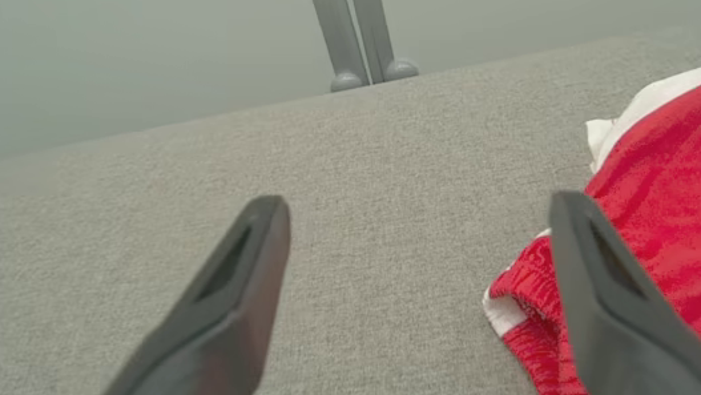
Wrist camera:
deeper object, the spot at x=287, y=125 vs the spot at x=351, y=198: spot at x=287, y=125
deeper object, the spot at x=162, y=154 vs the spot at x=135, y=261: spot at x=162, y=154
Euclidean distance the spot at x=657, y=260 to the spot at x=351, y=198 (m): 0.17
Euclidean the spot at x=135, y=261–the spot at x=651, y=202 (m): 0.25
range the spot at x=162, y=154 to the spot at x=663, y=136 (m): 0.33
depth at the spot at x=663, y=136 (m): 0.24
